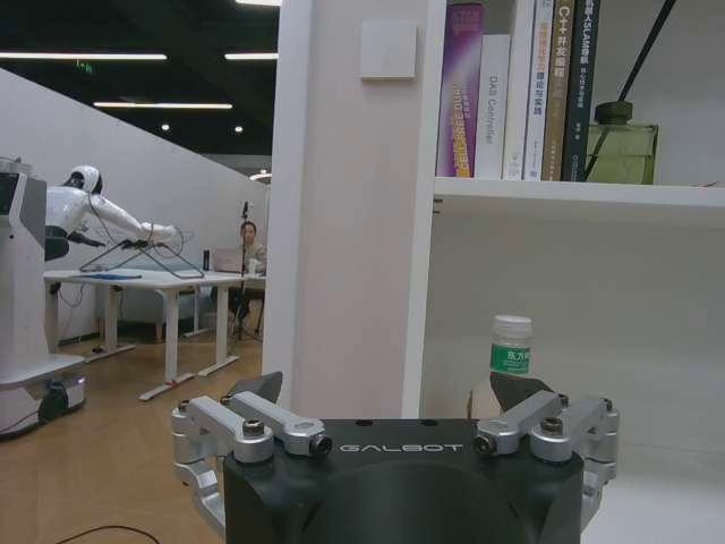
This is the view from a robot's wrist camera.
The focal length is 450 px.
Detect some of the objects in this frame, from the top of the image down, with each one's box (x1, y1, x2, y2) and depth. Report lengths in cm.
white book: [503, 0, 536, 180]; 49.1 cm
white book: [523, 0, 554, 180]; 48.2 cm
brown book: [541, 0, 575, 180]; 47.5 cm
purple book: [436, 2, 484, 177]; 49.7 cm
white wall switch: [360, 20, 417, 79]; 69.5 cm
white book: [475, 35, 510, 179]; 49.6 cm
green glass diffuser bottle: [587, 101, 658, 185]; 52.8 cm
black tripod: [231, 201, 259, 340]; 464.3 cm
laptop: [212, 248, 242, 273]; 452.2 cm
white table: [44, 269, 244, 401]; 291.9 cm
plastic bottle with green label: [470, 315, 532, 418]; 46.7 cm

